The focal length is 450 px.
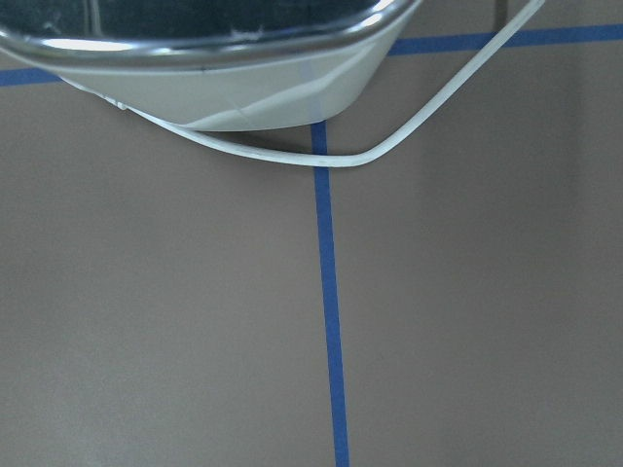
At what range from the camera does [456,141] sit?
30.2cm

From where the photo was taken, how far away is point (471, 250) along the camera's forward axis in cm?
31.2

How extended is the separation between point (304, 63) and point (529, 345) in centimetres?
27.5

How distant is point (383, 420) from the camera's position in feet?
1.067

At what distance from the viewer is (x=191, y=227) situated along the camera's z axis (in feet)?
1.007

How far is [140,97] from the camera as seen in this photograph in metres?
0.169

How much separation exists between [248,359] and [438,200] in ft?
0.563

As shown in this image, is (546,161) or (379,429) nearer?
(546,161)

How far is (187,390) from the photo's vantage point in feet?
1.052

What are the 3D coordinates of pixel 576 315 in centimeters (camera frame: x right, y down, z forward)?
(18.7, 5.7, 31.8)

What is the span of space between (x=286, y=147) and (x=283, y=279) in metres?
0.090

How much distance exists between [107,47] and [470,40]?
0.245 meters

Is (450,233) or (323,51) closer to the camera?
(323,51)

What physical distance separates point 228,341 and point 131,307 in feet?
0.231

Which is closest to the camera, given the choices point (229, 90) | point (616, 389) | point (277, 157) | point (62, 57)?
point (62, 57)

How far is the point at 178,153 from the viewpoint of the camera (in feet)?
0.987

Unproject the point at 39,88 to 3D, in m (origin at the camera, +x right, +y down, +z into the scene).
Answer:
(-0.178, -0.096, 0.294)

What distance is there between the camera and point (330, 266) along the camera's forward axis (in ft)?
1.022

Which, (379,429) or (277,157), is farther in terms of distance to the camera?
(379,429)

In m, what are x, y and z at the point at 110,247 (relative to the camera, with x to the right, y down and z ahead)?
(-0.137, 0.008, 0.308)

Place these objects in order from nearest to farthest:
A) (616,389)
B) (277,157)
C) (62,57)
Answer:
(62,57) → (277,157) → (616,389)

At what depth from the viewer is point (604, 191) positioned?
308 mm

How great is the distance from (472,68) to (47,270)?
12.32 inches
